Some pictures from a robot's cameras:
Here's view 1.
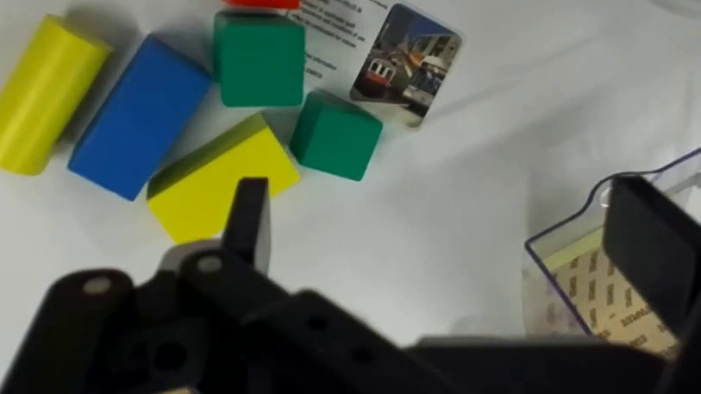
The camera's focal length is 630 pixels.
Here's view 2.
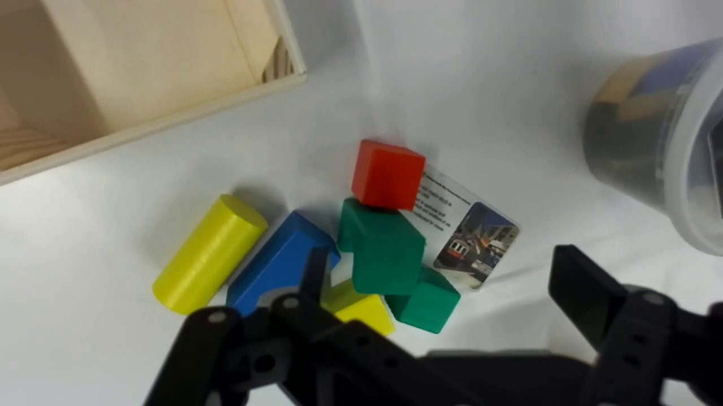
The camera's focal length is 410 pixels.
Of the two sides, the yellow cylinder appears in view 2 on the left.
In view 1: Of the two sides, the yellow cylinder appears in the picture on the left.
